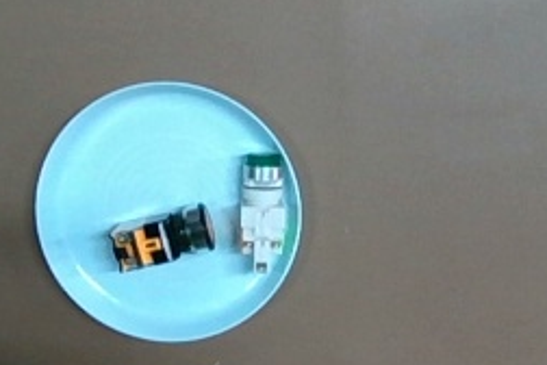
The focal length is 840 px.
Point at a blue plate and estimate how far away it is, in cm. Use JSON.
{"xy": [153, 148], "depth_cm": 59.1}
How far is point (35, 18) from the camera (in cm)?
57.2
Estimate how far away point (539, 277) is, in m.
0.622
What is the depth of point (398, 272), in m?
0.619
